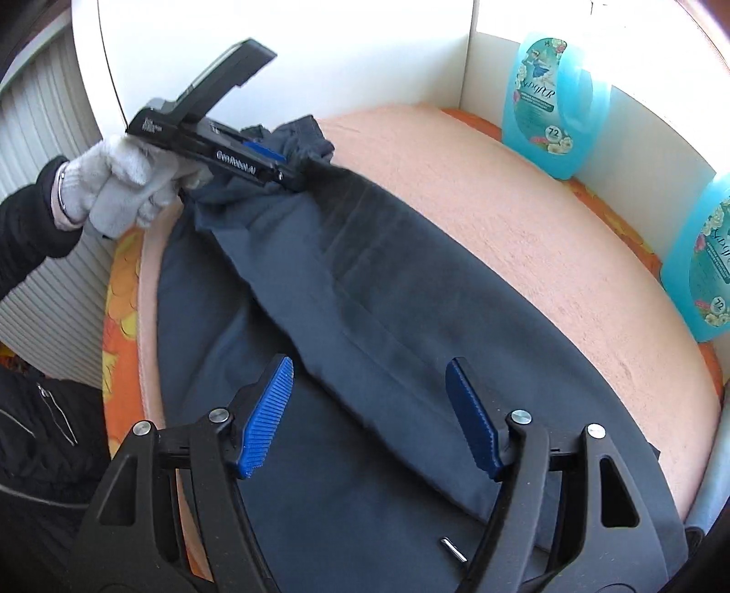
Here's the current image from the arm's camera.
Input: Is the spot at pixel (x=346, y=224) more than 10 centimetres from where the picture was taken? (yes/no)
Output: yes
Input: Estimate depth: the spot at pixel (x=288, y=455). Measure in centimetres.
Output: 12.2 centimetres
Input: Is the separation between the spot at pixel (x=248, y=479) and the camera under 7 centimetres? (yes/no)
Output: no
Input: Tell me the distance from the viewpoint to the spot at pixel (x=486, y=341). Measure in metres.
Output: 0.154 metres
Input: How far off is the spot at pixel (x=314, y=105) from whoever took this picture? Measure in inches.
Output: 14.7 inches
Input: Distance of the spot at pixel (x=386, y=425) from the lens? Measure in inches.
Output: 5.1 inches
